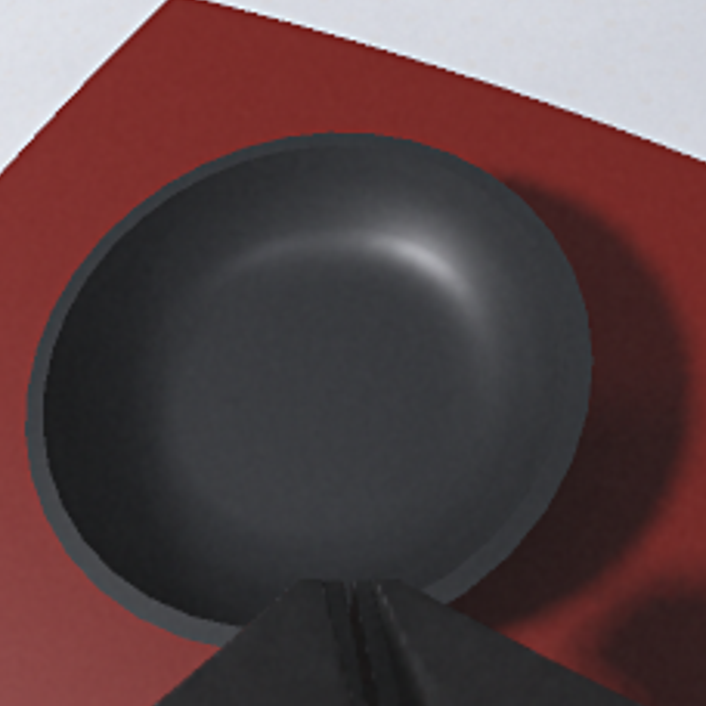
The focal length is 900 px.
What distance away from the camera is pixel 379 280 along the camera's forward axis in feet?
0.47

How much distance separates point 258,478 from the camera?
131mm

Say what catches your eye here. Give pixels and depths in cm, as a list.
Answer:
- bowl (308, 382): 13.7 cm

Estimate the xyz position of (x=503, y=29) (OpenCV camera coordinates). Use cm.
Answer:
(3.2, -6.6, 17.3)

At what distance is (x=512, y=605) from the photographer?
119 mm

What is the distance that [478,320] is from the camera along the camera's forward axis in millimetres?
134

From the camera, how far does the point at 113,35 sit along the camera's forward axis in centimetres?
19.7

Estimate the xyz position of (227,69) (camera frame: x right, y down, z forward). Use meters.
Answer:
(-0.026, -0.060, 0.181)

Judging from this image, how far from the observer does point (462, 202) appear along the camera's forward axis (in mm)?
135

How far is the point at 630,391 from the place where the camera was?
0.428 feet

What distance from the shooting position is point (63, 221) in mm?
169
